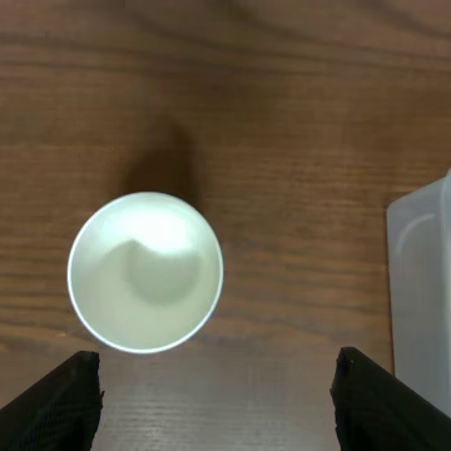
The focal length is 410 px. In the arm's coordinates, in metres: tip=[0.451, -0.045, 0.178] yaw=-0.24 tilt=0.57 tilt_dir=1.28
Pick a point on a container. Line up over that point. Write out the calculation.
Container: at (440, 227)
Going straight down, the gripper lands at: (199, 320)
Gap right in the picture: about 0.119 m
Gap up in the picture: about 0.045 m
Picture right, in the arm's axes = (cos(yaw), sin(yaw)) = (cos(-0.24), sin(-0.24)) = (0.971, -0.238)
Picture up, in the arm's axes = (-sin(yaw), cos(yaw)) = (0.238, 0.971)
Move = gap right * picture right + gap up * picture up = 0.119 * (0.971, -0.238) + 0.045 * (0.238, 0.971) = (0.126, 0.015) m
New position = tip + move = (0.451, -0.045) + (0.126, 0.015) = (0.577, -0.030) m
Length of the move = sqrt(0.126^2 + 0.015^2) = 0.127 m
Lined up before moving (within 0.02 m)? 0.127 >= 0.02, so no
